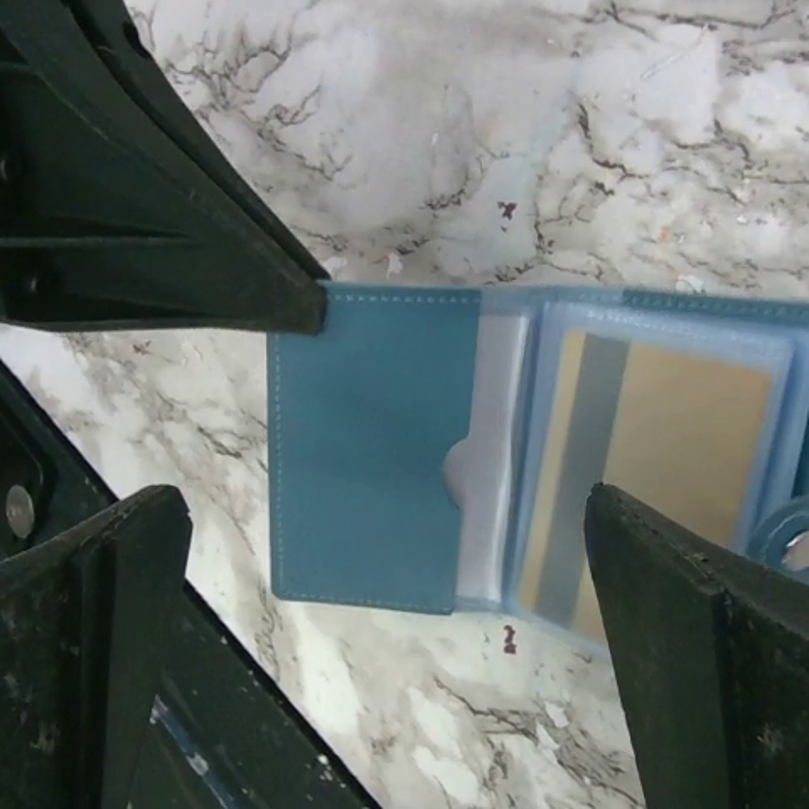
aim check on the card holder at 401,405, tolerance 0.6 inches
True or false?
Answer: False.
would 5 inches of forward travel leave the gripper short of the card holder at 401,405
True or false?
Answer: False.
